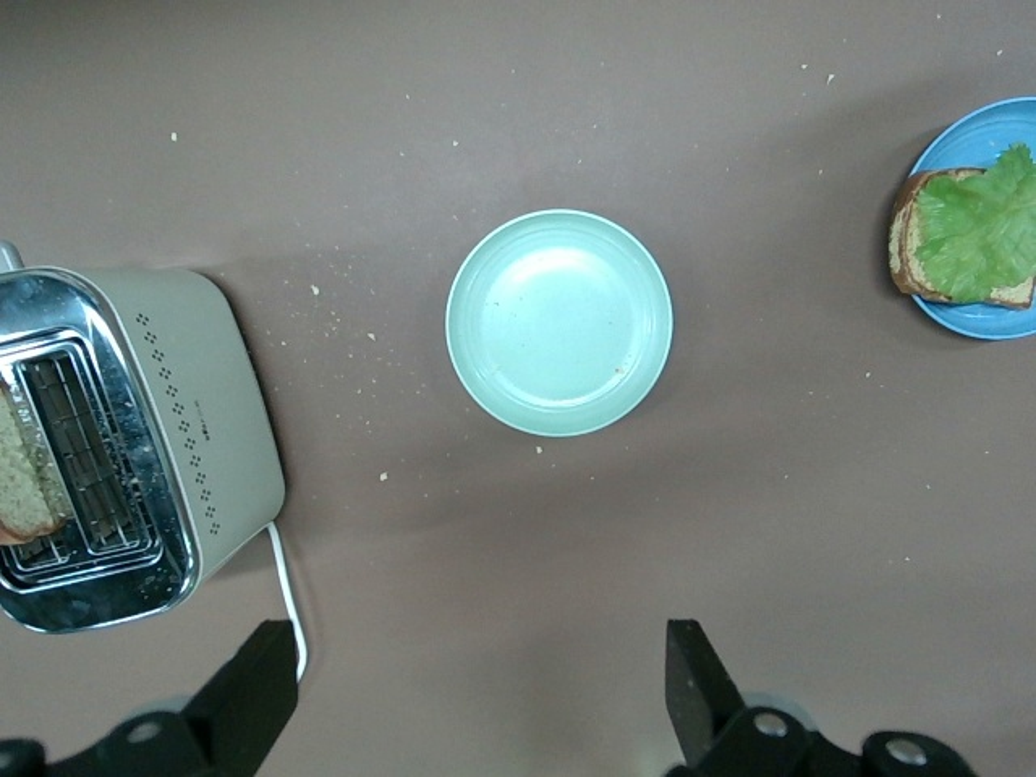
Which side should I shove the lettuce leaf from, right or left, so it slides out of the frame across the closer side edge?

left

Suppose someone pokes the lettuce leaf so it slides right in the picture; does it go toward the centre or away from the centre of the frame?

away from the centre

